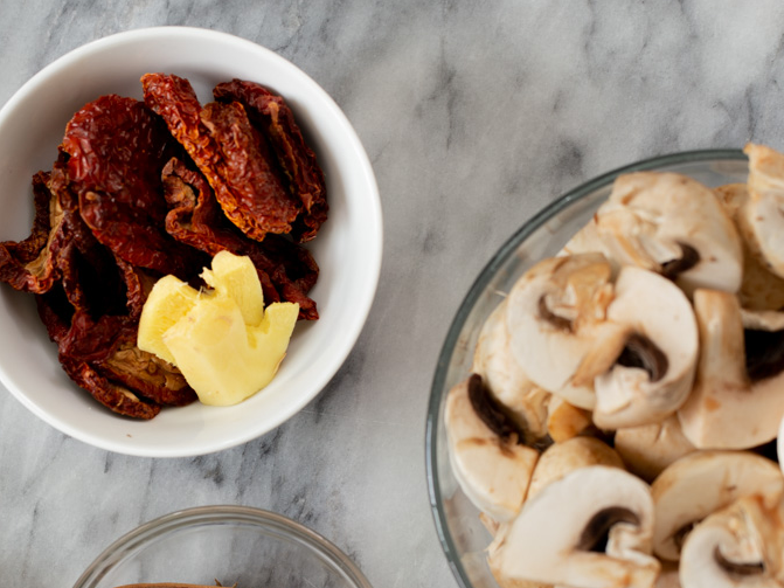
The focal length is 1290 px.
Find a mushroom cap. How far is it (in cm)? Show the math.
Position in the image: (587, 535)
Edge pixels: (502, 537), (651, 535)
Span in pixels = √((651 - 502)² + (537 - 535)²) = 149 px
Physical span ≈ 3.3 cm
Distance from the camera = focal length · physical span / span in pixels = 1290 · 3.3 / 149 = 28.6 cm
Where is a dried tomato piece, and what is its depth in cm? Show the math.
Position in the image: (224, 156)
Edge pixels: (155, 73), (288, 232)
Span in pixels = √((288 - 155)² + (232 - 73)²) = 207 px
Physical span ≈ 5.4 cm
Distance from the camera = focal length · physical span / span in pixels = 1290 · 5.4 / 207 = 33.7 cm
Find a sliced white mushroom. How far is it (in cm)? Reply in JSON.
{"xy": [758, 574], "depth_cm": 27.4}
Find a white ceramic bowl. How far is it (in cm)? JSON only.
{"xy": [14, 218], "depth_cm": 36.1}
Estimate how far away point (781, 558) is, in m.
0.273
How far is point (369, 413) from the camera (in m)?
0.389
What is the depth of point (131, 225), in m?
0.342
